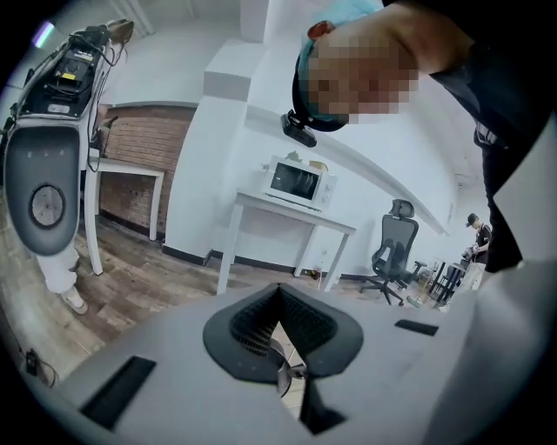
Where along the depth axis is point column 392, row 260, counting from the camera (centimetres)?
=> 113.3 centimetres
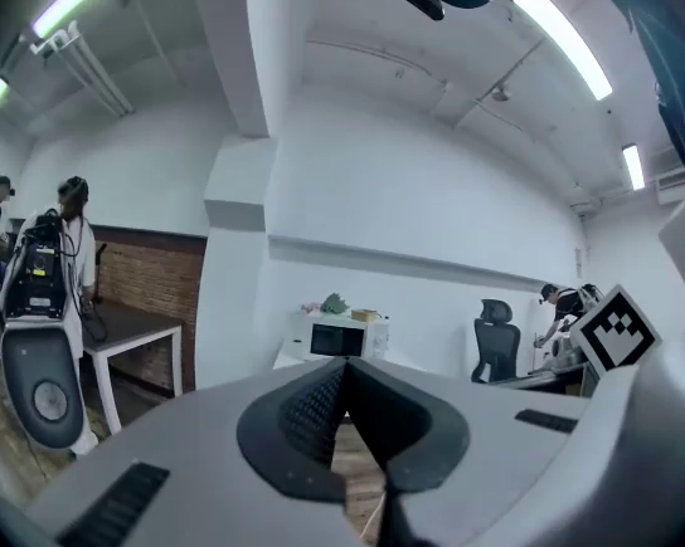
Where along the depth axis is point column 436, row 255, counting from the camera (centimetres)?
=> 145.0 centimetres
